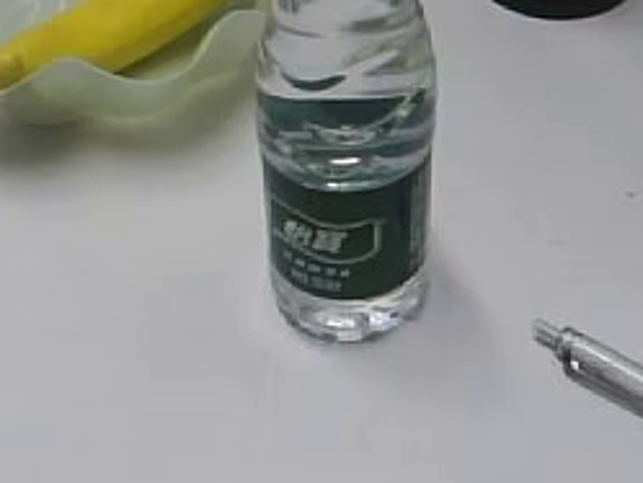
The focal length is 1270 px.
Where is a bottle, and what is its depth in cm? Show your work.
Pixel: (347, 73)
Opposite edges: (256, 99), (435, 99)
Size in pixels = 435 − 256 = 179 px
Real size ≈ 5.5 cm
Depth = focal length × real size ÷ size in pixels = 1270 × 5.5 ÷ 179 = 39.0 cm
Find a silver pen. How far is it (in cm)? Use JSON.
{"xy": [590, 362], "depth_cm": 43.9}
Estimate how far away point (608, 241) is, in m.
0.486
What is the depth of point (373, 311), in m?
0.446
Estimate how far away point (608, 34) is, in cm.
57.4
